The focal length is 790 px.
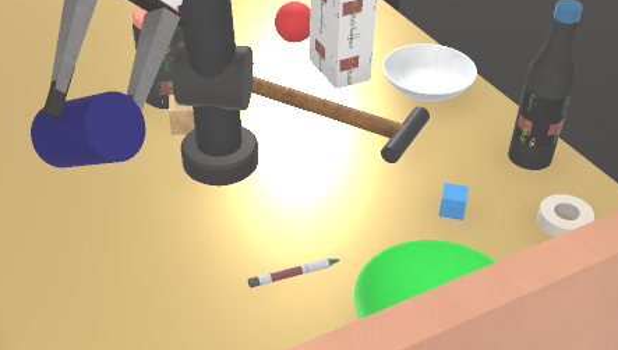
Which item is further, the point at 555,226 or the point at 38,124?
the point at 555,226

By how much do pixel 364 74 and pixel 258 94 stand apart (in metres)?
0.170

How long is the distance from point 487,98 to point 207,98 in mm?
467

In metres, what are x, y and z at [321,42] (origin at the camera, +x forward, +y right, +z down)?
(1.239, 0.019, -0.204)

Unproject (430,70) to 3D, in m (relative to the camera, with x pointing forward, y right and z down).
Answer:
(1.272, 0.192, -0.165)

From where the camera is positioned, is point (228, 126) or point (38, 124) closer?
point (38, 124)

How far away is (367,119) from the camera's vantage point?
3.736ft

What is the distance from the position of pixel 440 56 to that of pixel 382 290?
51.7cm

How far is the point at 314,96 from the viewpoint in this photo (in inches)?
46.31

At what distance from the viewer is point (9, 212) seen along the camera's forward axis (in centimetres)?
101.0

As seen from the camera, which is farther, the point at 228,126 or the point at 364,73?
the point at 364,73

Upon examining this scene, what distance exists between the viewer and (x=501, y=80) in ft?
8.239

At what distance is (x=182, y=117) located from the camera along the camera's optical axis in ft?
3.687

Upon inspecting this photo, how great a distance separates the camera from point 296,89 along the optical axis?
3.915 feet

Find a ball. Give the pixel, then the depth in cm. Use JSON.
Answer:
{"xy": [293, 21], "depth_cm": 129.6}

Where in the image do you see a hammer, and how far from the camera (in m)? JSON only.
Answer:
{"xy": [350, 116], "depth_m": 1.148}

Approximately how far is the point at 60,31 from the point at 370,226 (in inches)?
20.58

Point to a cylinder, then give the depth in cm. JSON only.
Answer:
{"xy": [89, 131], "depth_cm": 54.2}

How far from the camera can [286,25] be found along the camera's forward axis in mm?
1300

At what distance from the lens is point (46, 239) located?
3.194ft
